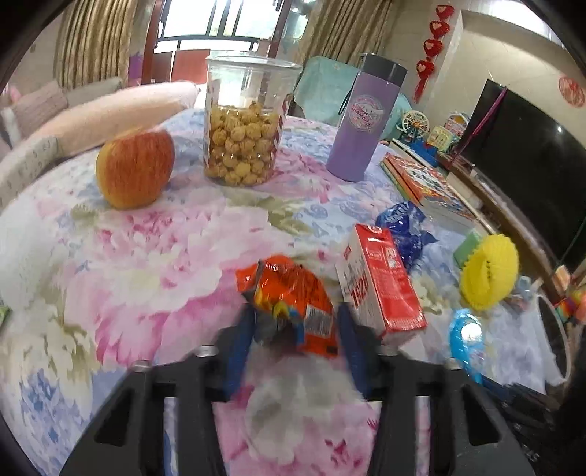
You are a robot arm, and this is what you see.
Input: Distance from the point at column 335, row 294 to the apple at pixel column 136, row 168? Answer in centimeters.
Output: 19.8cm.
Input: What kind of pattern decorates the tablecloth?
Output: The tablecloth has a floral pattern with large pink and white flowers.
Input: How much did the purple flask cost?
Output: The photo can't tell.
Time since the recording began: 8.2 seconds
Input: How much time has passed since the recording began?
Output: 8.2 seconds have passed since the recording began.
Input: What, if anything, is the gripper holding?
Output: An orange crumpled wrapper, it appears.
